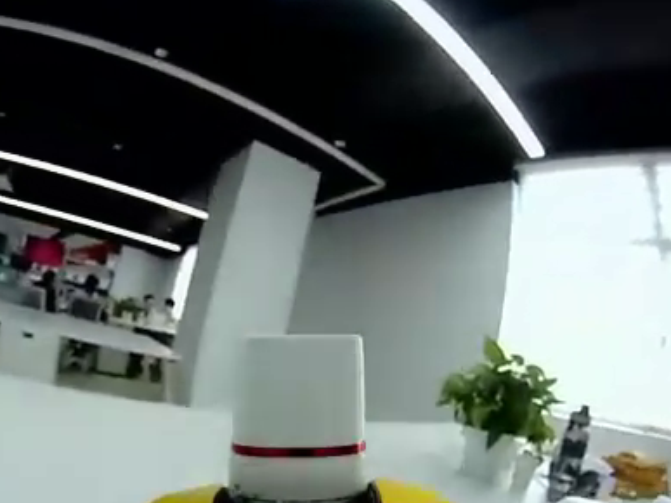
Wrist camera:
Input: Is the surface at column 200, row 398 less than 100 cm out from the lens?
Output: no
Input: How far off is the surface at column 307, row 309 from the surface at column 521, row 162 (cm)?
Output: 270.8 cm
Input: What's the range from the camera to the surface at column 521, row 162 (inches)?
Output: 106.4 in
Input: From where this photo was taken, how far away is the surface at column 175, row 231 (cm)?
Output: 518.4 cm
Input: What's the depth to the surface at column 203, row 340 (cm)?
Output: 256.9 cm
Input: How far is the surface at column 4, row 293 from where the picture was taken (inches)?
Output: 111.0 in
